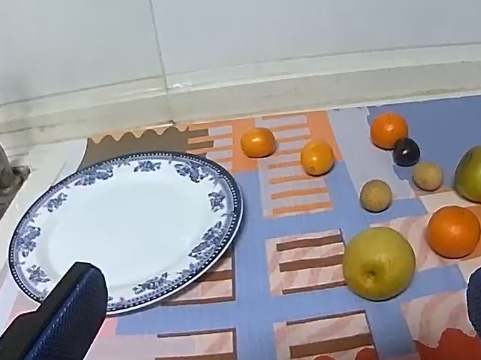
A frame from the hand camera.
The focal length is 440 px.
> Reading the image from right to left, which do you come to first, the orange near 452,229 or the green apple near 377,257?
the orange
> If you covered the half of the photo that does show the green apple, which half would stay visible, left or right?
left
